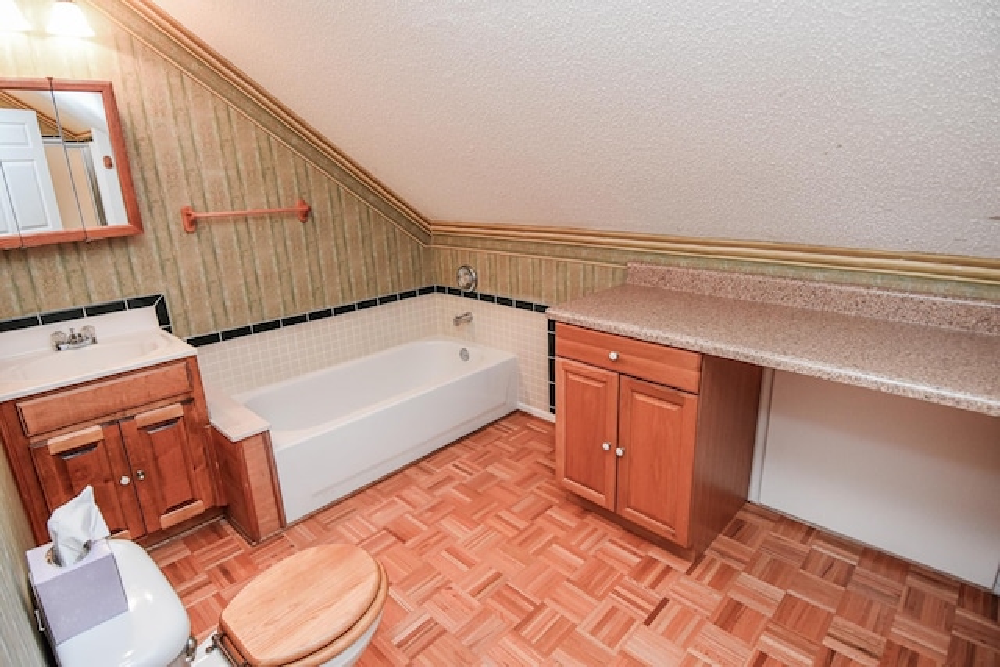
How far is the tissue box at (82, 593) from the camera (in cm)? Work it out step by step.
Edge pixels: (46, 544), (74, 637)
Actual span ~ 18.0 cm
Span in pixels = sqrt((74 - 46)**2 + (637 - 544)**2) = 97 px
Focal length ~ 560 px
Depth = focal length * actual span / span in pixels = 560 * 18.0 / 97 = 103.9 cm
